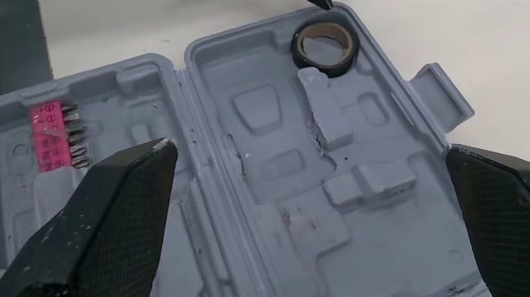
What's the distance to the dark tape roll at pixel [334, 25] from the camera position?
264 millimetres
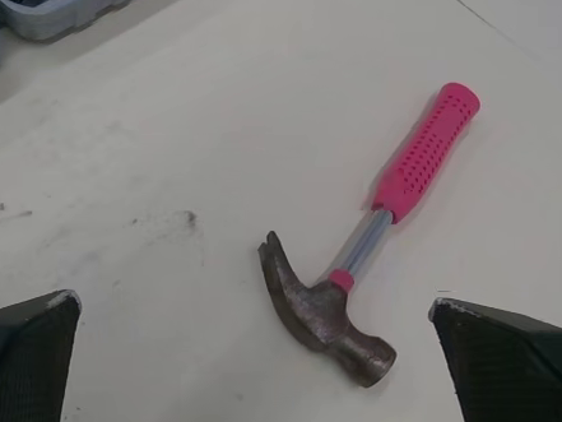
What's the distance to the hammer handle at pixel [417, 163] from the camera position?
239 millimetres
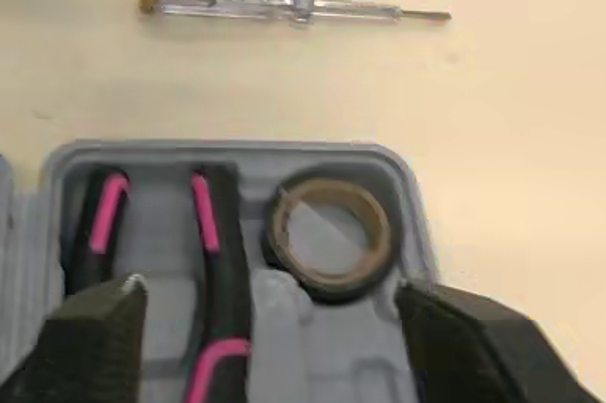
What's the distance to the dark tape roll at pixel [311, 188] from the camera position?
201 millimetres
